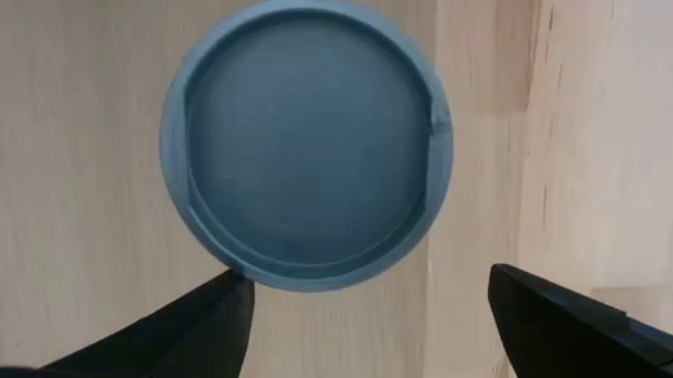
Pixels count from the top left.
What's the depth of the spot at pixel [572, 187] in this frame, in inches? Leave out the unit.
9.0
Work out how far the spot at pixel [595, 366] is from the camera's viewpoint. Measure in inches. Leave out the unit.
2.8
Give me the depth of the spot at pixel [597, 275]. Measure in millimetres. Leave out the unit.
240
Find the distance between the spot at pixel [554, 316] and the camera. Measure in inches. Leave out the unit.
3.2
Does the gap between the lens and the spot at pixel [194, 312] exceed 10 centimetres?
no
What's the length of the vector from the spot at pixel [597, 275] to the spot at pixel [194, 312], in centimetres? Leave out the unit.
24.4
